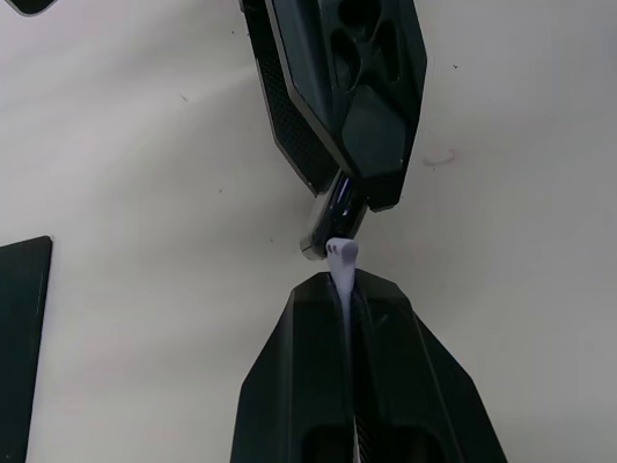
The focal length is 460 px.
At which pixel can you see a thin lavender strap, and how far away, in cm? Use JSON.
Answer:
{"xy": [342, 256], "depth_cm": 9.2}

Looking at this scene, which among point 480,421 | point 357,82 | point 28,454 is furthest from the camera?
point 28,454

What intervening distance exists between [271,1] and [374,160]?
0.04 meters

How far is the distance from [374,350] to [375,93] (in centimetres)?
4.5

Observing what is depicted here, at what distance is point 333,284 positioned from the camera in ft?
0.29

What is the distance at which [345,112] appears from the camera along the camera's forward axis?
0.269 ft

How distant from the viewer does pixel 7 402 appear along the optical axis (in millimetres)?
197

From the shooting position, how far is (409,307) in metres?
0.08

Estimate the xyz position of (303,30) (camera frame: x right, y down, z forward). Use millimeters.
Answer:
(-1, -36, 81)

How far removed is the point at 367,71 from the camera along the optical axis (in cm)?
8.1

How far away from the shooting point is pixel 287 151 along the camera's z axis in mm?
137

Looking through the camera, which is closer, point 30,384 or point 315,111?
point 315,111

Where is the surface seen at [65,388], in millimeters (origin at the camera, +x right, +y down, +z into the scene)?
(-105, 68, 193)

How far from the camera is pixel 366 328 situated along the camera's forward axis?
0.07 metres

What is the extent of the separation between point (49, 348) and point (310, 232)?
0.16 m

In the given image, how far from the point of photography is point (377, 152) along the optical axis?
0.274ft

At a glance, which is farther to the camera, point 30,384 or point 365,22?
point 30,384

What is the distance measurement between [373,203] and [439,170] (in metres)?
0.08
